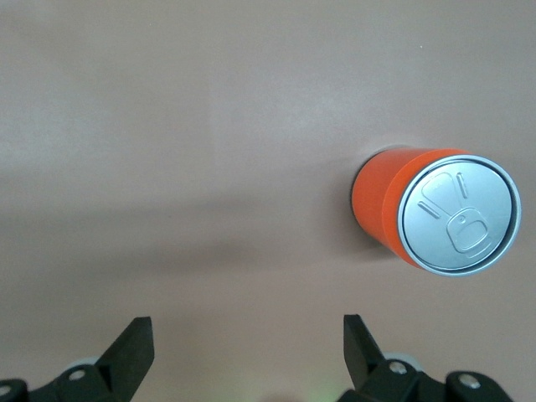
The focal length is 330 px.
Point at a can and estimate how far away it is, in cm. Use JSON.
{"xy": [444, 207], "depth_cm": 42.3}
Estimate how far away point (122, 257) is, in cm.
64.4
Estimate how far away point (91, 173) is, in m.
0.61
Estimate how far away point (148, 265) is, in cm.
64.7
